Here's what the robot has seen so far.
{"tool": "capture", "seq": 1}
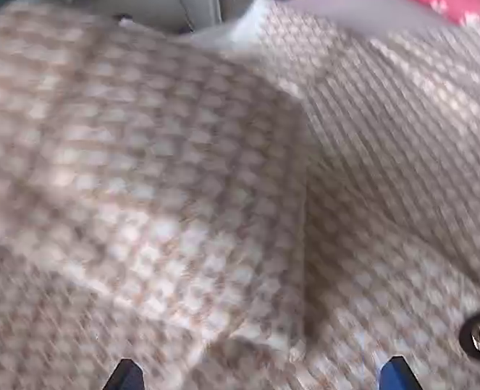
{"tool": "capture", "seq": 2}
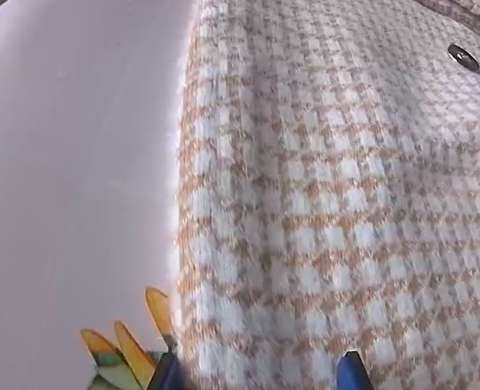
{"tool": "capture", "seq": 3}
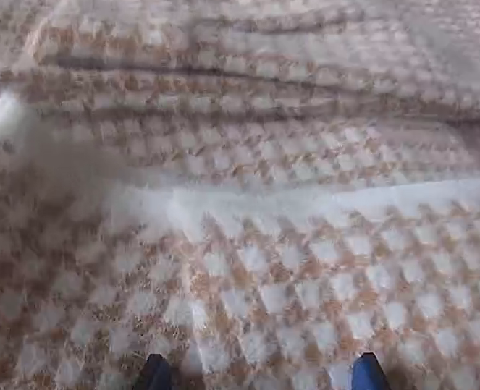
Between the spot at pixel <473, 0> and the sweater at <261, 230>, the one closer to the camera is the sweater at <261, 230>.
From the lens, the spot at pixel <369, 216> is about 0.145 m away.
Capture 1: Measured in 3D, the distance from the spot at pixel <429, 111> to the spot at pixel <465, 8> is 0.244 m.
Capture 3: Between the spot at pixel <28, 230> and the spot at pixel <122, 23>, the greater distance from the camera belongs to the spot at pixel <122, 23>.
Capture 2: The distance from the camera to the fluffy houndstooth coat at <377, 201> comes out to 0.154 m.
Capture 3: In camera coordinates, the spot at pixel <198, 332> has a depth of 0.120 m.
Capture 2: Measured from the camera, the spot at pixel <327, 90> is 0.185 m away.
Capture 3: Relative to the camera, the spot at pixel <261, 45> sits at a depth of 0.198 m.
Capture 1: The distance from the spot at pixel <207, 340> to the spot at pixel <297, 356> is 0.040 m.
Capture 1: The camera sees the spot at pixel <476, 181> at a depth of 0.259 m.
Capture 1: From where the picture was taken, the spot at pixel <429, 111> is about 0.316 m away.
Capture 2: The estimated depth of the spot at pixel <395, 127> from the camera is 0.179 m.
